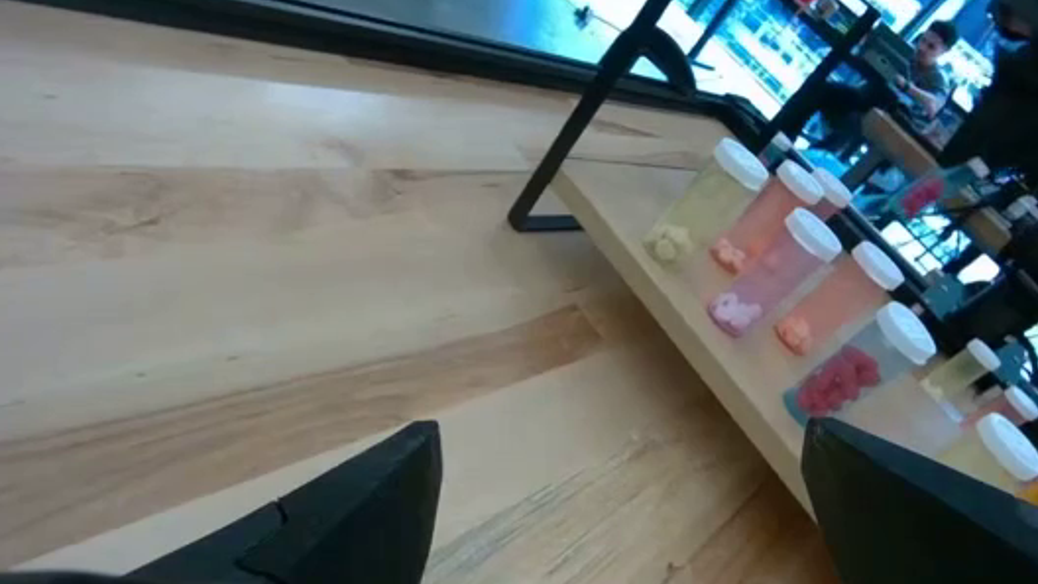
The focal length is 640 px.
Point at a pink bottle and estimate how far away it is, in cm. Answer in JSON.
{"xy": [805, 250], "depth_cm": 27.0}
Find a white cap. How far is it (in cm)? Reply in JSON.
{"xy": [901, 325], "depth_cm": 25.6}
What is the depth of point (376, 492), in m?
0.08
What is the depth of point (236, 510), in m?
0.17
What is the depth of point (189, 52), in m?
0.28
